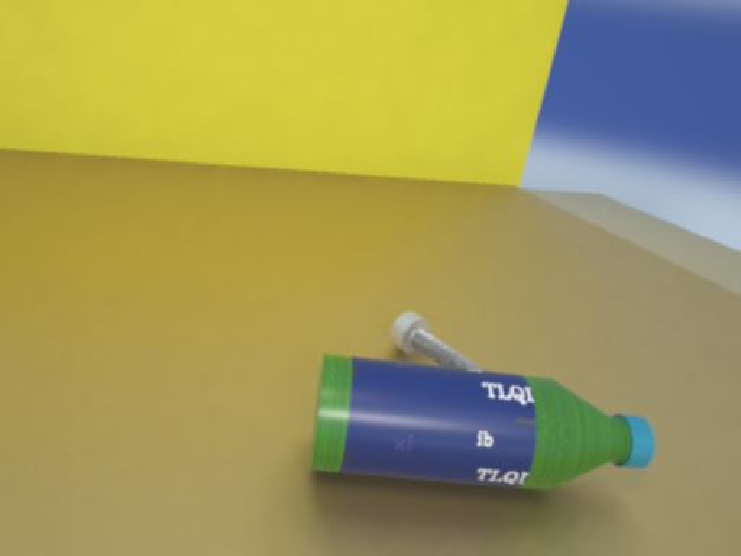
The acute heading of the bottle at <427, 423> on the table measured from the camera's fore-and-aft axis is 84 degrees.
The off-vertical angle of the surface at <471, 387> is 76 degrees.
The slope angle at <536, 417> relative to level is 40 degrees.
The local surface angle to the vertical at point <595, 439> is 30 degrees.
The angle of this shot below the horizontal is 23 degrees.
